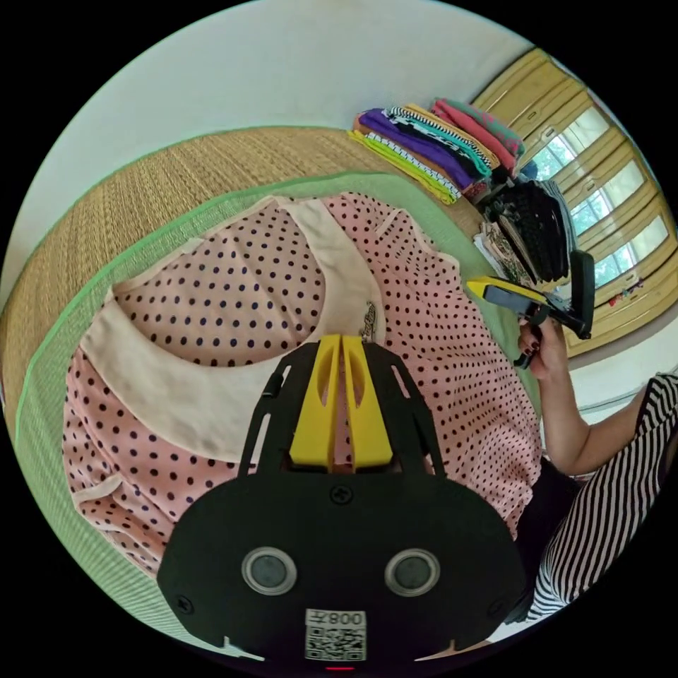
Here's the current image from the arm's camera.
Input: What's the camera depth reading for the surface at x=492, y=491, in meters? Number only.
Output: 0.196
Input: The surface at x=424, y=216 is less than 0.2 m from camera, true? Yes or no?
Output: no
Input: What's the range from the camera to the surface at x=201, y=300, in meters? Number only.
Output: 0.146
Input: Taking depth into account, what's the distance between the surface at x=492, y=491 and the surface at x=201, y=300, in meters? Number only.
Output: 0.435
